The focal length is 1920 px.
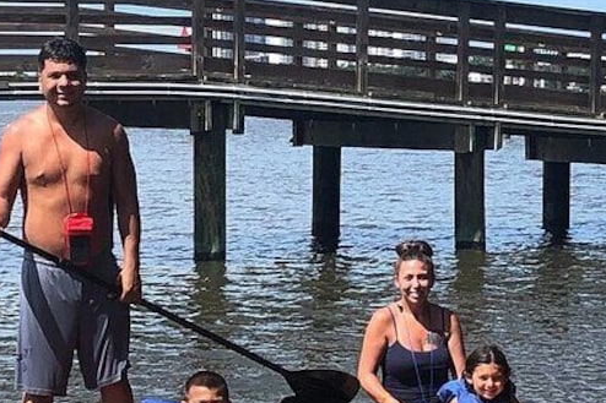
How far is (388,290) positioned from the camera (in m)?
17.4

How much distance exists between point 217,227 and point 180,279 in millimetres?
1223

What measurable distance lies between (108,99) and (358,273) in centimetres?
305

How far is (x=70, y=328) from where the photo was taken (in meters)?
7.94

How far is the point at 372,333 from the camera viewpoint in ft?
29.5

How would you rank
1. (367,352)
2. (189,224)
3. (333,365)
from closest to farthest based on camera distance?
(367,352) → (333,365) → (189,224)

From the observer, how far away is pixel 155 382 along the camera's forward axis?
1252 cm

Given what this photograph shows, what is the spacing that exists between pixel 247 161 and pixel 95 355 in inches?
1747

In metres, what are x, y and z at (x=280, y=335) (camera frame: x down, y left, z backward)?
(1.02, 0.17, -14.59)

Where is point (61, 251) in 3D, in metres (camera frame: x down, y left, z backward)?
(0.21, 1.00, -7.91)

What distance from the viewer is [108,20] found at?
1842 centimetres

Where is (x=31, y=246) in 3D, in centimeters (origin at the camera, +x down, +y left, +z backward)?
(19, 111, -781)

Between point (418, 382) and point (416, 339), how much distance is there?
20 centimetres

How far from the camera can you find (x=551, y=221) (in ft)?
79.8

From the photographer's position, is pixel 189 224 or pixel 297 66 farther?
pixel 189 224

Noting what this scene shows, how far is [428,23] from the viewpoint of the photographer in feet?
67.5

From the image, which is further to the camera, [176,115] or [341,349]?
[176,115]

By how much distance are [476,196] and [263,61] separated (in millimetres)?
2910

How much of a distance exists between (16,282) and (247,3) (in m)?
3.59

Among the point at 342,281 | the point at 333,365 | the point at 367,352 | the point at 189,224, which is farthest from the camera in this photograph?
the point at 189,224

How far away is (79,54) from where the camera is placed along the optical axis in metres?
7.89

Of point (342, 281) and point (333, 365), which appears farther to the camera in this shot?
point (342, 281)

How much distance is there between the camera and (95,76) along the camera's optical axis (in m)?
18.4
